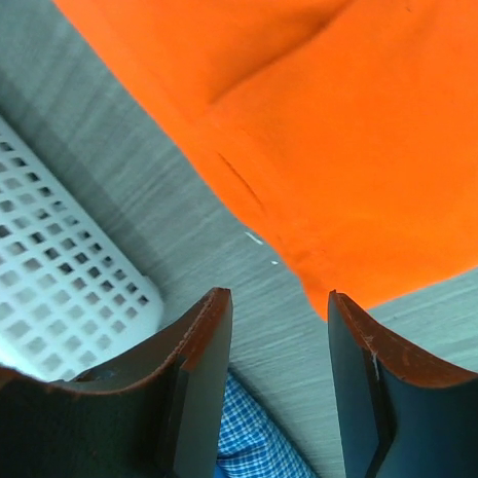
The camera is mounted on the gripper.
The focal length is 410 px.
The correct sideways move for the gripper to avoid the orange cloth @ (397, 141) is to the left.
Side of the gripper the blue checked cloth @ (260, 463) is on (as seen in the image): left
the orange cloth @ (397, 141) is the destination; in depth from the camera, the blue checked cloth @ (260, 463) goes closer
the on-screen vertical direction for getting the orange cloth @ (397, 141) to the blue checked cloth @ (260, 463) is down
